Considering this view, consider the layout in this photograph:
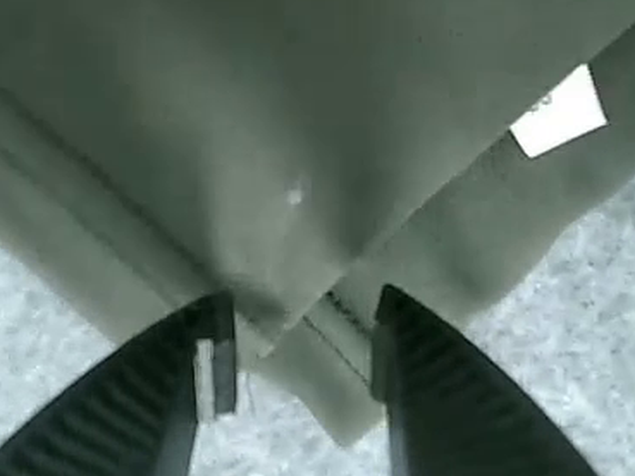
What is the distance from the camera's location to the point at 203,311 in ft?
0.415

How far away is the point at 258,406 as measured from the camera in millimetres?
158

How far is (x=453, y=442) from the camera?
0.097m

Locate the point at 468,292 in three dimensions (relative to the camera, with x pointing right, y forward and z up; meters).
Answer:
(0.028, 0.148, -0.010)

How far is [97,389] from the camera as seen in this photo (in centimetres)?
10.6

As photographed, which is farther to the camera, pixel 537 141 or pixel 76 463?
pixel 537 141

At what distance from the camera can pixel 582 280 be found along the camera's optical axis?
147 millimetres

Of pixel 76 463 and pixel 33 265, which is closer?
pixel 76 463

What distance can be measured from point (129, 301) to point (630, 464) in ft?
0.361

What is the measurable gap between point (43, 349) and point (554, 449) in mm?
94

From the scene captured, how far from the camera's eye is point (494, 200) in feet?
0.459

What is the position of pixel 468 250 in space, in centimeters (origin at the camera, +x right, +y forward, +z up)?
(2.7, 14.4, -0.2)

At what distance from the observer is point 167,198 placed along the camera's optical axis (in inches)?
5.20

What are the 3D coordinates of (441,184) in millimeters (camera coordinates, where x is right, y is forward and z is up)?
(21, 136, 9)

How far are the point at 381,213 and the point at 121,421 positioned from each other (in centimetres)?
5.8

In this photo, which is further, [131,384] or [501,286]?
[501,286]

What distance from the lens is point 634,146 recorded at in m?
0.135

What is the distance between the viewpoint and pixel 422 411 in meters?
0.102

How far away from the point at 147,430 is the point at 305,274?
0.047 m

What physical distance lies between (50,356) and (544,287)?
9.3 cm
